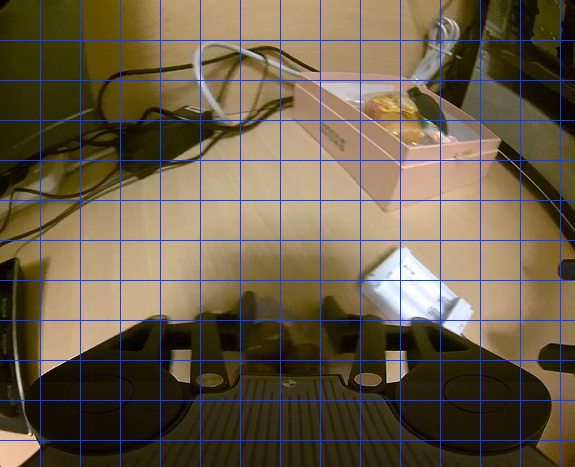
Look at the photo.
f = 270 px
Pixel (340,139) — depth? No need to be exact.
261 mm.
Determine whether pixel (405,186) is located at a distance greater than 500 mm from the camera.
No.
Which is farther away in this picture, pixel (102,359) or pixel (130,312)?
Pixel (130,312).
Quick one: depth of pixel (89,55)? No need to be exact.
188 mm.
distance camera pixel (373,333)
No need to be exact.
88 mm.
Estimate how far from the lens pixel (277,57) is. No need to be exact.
294 mm.
